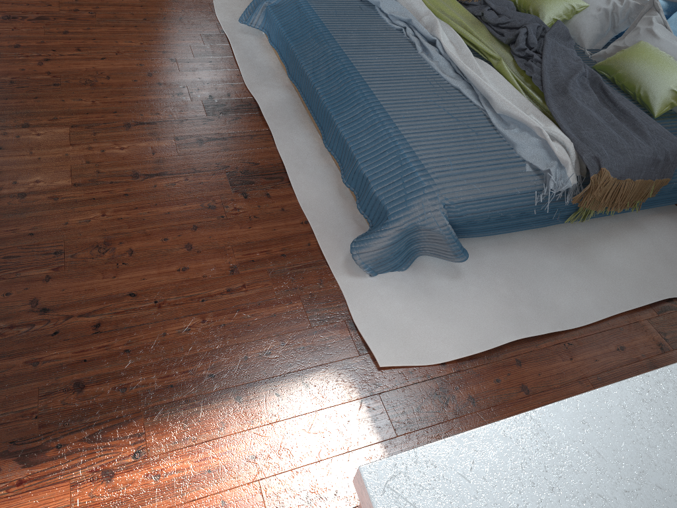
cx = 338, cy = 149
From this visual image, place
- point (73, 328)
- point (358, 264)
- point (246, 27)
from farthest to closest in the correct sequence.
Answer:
point (246, 27), point (358, 264), point (73, 328)

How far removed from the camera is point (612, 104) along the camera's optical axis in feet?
8.50

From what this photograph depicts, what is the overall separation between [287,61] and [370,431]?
1.89 m

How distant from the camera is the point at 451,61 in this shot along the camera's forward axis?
282cm

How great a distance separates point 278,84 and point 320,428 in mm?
1790

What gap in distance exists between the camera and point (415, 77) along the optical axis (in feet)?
8.91

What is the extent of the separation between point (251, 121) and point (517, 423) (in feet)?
6.90

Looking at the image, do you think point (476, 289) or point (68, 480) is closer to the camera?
point (68, 480)

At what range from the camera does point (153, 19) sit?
3331 mm

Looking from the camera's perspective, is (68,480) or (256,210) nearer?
(68,480)

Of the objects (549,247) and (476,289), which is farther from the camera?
(549,247)

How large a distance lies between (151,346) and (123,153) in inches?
36.6

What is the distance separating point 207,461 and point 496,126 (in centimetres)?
166

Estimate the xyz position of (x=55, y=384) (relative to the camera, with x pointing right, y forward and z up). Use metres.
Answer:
(-0.78, 1.59, -0.65)

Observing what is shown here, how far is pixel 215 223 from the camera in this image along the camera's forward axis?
2.17 meters

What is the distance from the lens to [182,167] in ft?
7.81

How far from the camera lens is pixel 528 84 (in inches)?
108

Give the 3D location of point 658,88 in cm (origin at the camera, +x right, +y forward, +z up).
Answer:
(155, 280, 30)

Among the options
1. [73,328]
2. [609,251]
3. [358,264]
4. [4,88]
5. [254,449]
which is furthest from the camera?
[4,88]

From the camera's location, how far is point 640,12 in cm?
326

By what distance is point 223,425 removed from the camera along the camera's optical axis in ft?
5.21

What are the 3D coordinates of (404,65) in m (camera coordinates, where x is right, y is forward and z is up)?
(0.32, 2.79, 0.40)

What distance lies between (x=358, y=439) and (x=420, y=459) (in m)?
1.00
